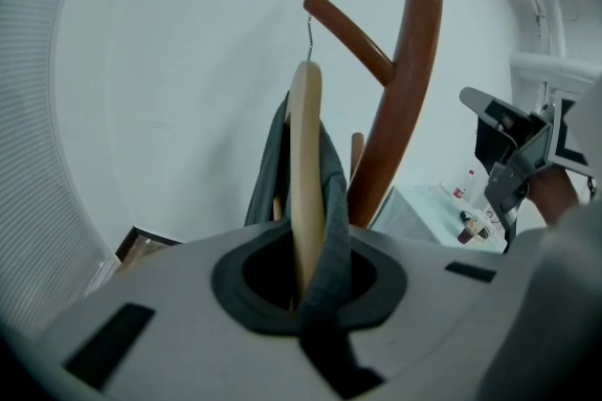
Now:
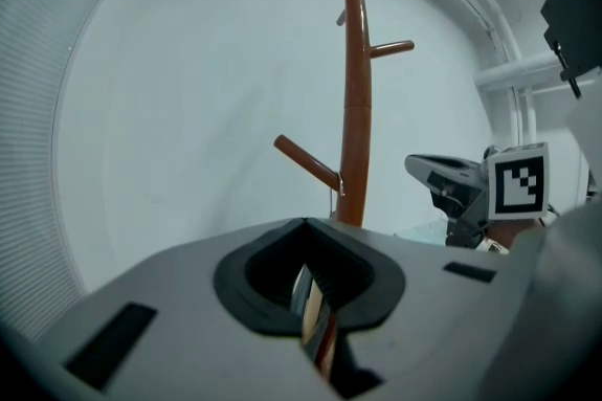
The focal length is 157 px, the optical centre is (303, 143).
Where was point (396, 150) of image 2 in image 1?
hidden
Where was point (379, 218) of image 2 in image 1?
hidden
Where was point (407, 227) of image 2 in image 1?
[408, 183]
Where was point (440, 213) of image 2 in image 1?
[441, 179]
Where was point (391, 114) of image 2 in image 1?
hidden
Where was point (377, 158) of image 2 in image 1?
hidden
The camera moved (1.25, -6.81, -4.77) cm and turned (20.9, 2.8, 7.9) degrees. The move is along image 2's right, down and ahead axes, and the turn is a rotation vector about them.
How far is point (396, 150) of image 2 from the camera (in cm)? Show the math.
In image 1: hidden, so can't triangulate
Depth ≈ 73.8 cm
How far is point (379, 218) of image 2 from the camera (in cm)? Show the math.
In image 1: hidden, so can't triangulate
Depth ≈ 71.4 cm
